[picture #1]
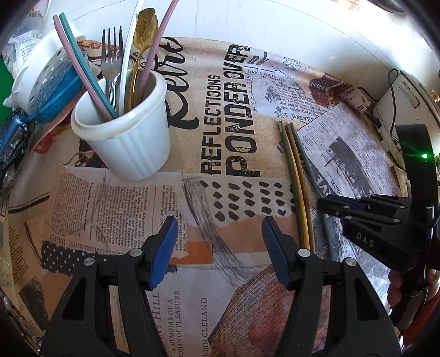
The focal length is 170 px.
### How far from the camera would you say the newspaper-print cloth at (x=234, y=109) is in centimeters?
Maybe 23.9 centimetres.

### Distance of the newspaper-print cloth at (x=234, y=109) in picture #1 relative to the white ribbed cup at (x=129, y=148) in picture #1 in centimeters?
About 17.0 centimetres.

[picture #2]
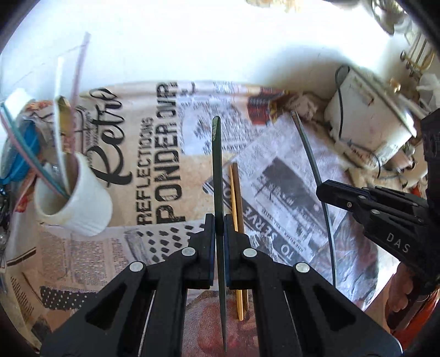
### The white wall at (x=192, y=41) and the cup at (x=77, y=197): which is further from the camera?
My answer is the white wall.

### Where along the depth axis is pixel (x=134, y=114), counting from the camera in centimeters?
About 29.9 centimetres.

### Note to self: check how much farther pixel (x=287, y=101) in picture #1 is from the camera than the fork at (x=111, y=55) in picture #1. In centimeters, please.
16.0 centimetres, approximately.

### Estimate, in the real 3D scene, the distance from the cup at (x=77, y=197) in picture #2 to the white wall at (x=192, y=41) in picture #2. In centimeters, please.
approx 30.7 centimetres

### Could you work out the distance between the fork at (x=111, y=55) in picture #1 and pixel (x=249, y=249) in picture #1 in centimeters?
24.0 centimetres or so.

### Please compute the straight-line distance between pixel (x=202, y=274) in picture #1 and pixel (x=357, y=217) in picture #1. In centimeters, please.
I get 15.5 centimetres.

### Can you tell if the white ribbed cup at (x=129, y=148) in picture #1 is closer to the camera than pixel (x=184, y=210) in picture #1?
yes

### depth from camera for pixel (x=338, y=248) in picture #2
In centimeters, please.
Estimated at 23.1 centimetres.

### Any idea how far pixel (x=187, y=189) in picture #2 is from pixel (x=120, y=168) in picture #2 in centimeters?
Around 11.8 centimetres, point to point.

